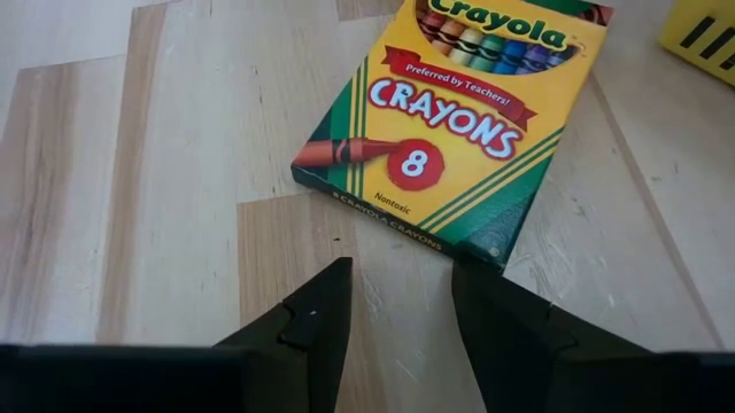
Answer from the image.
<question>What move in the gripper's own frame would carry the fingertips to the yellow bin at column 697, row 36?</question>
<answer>right: 0.102 meters / up: 0.066 meters / forward: 0.044 meters</answer>
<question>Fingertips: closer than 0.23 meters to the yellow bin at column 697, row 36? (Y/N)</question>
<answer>Y</answer>
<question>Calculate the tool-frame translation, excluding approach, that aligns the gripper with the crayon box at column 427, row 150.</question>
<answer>right: 0.008 meters / up: 0.031 meters</answer>
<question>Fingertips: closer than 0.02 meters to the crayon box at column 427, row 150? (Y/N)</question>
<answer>N</answer>
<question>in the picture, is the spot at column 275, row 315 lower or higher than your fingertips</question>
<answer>lower</answer>
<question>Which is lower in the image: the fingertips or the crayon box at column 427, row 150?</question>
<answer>the fingertips</answer>
